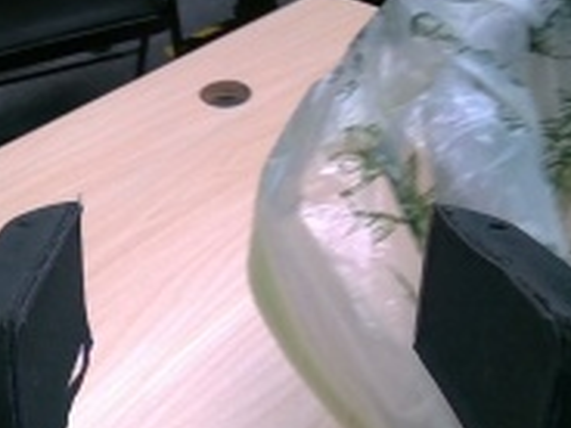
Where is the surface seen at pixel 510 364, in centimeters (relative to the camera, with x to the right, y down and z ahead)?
(2.7, 1.8, 8.5)

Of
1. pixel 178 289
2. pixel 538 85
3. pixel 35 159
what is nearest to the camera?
pixel 538 85

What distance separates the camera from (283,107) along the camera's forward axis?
63.5 centimetres

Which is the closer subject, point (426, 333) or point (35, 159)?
point (426, 333)

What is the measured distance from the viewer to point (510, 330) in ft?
0.280

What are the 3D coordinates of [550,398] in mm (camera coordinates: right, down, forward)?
(29, 20, 78)

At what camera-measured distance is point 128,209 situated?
52.0cm

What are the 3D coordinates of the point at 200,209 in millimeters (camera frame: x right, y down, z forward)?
(-68, -4, 523)

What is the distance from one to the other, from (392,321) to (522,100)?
6.2 centimetres

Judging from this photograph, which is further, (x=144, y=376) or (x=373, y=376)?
(x=144, y=376)

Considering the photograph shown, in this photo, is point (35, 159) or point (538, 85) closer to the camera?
point (538, 85)

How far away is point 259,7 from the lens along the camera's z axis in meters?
1.829

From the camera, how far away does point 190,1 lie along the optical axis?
223.1cm

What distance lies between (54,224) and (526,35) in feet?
0.538

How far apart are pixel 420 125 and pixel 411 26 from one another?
0.110 feet

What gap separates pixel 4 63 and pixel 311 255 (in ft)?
3.865

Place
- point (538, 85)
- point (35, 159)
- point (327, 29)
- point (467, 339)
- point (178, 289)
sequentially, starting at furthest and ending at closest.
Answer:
point (327, 29) → point (35, 159) → point (178, 289) → point (538, 85) → point (467, 339)

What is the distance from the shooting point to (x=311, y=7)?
794 mm

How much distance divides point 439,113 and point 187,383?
0.935 ft

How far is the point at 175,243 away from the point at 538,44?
327 millimetres

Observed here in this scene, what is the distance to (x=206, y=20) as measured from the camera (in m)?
2.127

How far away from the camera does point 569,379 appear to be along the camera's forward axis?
7.6cm

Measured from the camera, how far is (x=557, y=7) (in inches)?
8.40
